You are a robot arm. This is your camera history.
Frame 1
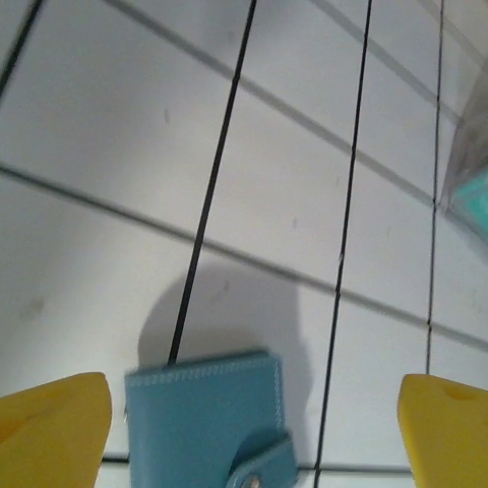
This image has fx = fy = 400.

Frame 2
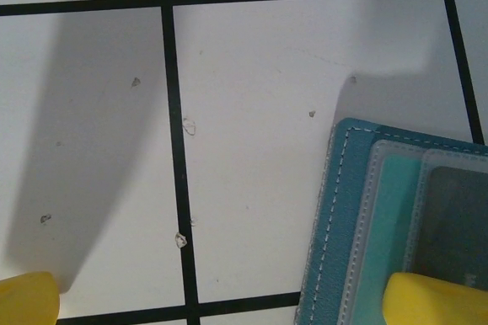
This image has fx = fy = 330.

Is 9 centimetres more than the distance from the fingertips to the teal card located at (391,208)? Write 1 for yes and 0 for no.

1

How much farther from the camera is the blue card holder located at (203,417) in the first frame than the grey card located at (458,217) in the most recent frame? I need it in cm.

6.2 centimetres

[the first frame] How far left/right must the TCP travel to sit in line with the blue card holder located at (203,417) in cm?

2.0 centimetres left

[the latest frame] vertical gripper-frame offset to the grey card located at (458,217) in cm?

1.3 centimetres up

